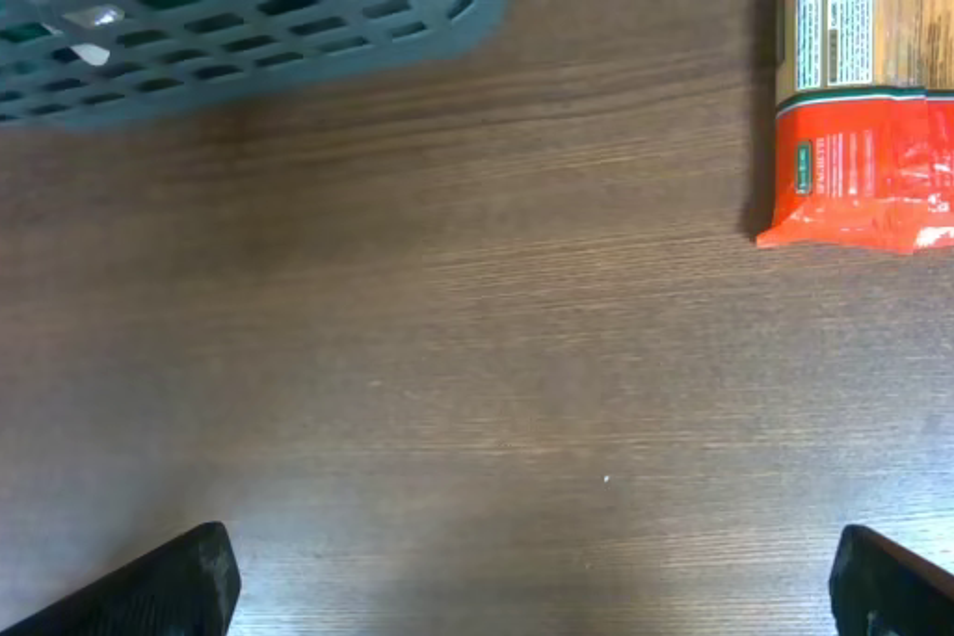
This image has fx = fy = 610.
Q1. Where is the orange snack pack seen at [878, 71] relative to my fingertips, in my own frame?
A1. 5.9 inches to the right, 2.6 inches up, 8.7 inches forward

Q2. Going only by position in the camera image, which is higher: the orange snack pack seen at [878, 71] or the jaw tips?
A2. the orange snack pack seen at [878, 71]

